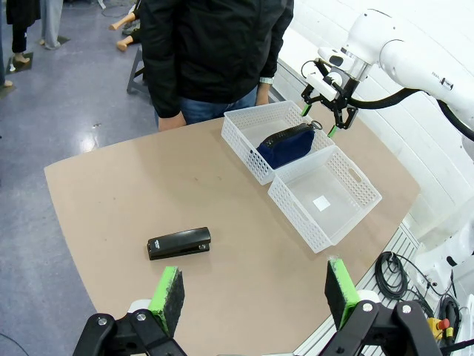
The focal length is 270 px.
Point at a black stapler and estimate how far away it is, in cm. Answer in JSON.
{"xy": [191, 241], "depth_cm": 47.0}
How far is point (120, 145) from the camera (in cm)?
58.4
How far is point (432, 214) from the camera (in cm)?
176.4
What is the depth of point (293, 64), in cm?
118.2
